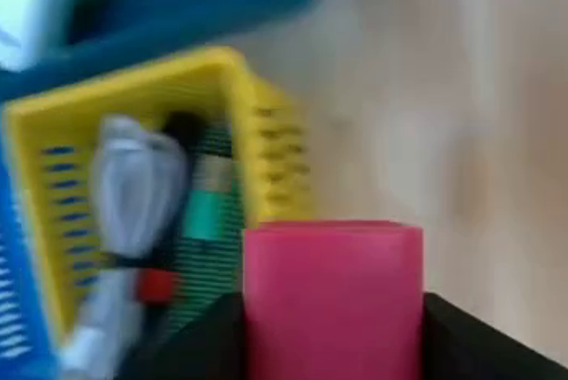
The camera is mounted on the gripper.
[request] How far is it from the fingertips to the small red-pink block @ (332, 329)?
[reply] roughly 19 mm
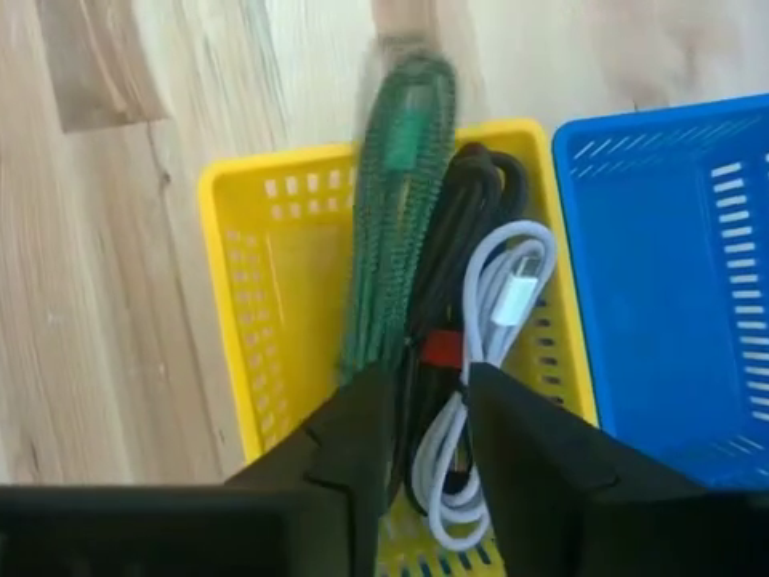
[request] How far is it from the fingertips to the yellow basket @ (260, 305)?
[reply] roughly 92 mm
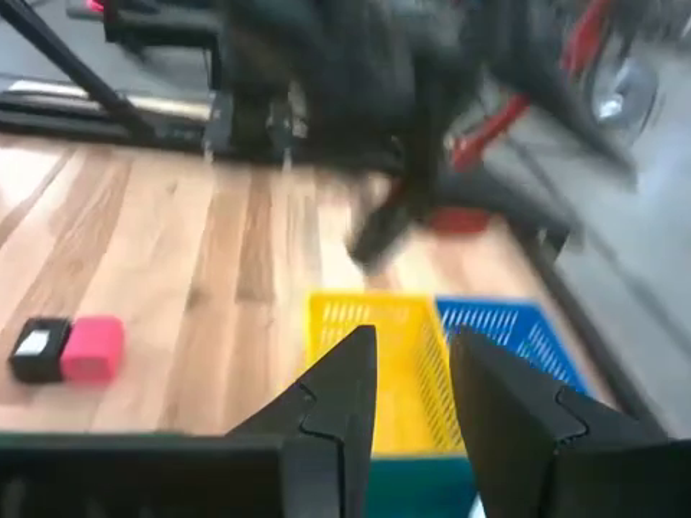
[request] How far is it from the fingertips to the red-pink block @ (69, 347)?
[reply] roughly 322 mm
